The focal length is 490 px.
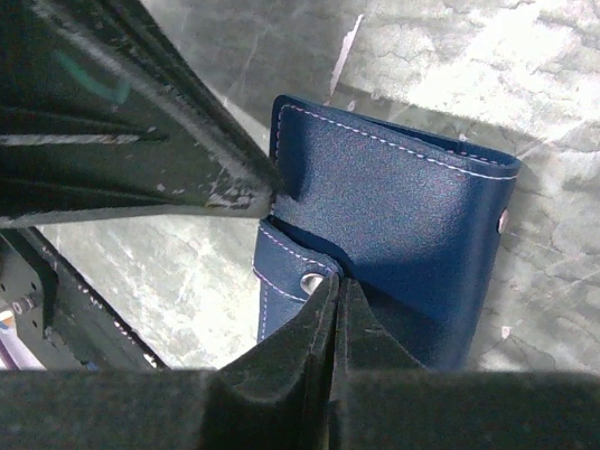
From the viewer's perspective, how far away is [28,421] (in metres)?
0.033

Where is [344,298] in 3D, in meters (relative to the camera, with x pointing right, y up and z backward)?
(0.011, -0.018, -0.122)

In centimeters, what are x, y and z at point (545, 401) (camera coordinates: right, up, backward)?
(1.6, -1.1, -3.0)

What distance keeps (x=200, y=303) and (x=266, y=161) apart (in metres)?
0.115

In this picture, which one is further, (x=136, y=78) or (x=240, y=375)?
(x=136, y=78)

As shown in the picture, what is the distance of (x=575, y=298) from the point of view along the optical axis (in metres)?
0.121

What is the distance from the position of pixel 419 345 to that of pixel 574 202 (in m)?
0.059

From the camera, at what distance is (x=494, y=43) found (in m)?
0.114

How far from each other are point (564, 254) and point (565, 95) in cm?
4.0

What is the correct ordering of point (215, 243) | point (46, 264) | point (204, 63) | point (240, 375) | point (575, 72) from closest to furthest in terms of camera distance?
point (240, 375) < point (575, 72) < point (204, 63) < point (215, 243) < point (46, 264)

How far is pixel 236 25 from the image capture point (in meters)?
0.165

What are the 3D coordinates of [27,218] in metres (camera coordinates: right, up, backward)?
(-0.069, 0.002, -0.132)

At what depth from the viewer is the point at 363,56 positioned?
138 mm

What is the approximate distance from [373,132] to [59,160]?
8.2 centimetres

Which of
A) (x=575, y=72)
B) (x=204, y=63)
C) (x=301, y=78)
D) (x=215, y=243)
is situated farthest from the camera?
(x=215, y=243)

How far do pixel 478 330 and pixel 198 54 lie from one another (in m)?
0.136

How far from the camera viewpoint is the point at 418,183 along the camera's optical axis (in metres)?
0.121

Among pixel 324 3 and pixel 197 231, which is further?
pixel 197 231

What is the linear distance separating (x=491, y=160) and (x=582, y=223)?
0.090ft

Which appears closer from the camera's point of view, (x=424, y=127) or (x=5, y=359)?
(x=424, y=127)

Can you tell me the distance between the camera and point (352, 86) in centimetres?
14.4

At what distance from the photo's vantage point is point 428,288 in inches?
5.12

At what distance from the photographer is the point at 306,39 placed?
14.9 cm
